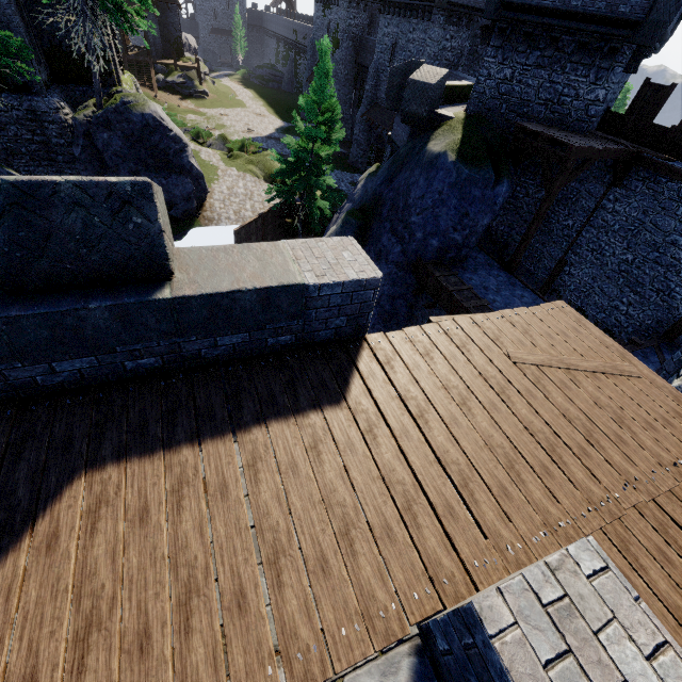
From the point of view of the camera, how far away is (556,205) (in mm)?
16031

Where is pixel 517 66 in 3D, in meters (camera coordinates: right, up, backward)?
(7.02, 10.93, -13.58)

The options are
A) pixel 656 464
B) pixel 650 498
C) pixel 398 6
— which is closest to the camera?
pixel 650 498

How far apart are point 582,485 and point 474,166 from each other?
13.4 meters

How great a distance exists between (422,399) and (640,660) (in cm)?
259

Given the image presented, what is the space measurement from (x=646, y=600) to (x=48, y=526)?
494 cm

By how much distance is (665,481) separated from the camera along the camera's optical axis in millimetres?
3756

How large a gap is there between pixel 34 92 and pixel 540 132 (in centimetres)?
2305

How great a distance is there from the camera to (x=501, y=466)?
11.8 ft

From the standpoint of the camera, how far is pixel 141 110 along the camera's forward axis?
16.8 m

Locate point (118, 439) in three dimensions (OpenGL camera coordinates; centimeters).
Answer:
(-211, -94, -324)

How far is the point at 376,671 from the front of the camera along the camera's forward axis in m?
2.36

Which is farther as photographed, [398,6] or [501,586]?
[398,6]

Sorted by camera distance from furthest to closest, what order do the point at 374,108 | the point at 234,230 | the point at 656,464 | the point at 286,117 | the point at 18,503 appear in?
the point at 286,117 > the point at 374,108 > the point at 234,230 > the point at 656,464 > the point at 18,503

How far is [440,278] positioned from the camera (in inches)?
548

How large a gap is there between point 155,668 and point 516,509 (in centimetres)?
313

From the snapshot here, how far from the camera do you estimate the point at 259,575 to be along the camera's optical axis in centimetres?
264

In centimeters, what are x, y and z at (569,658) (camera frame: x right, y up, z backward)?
(118, -163, -175)

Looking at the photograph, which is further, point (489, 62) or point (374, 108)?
point (374, 108)

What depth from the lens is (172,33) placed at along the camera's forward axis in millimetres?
48469

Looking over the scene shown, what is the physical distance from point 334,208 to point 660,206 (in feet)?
71.5

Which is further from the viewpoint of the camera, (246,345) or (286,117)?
(286,117)

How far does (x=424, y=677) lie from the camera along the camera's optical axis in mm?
2369
